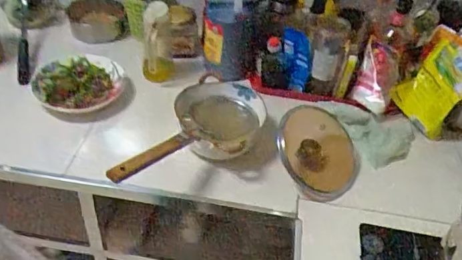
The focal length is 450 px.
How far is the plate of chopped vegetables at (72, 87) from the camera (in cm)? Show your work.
Edges: (31, 89), (125, 78)
True size ~ 22.2 cm
Apparent size = sqrt((125 - 31)**2 + (89 - 78)**2) = 95 px
Depth = focal length * true size / apparent size = 450 * 22.2 / 95 = 105.2 cm
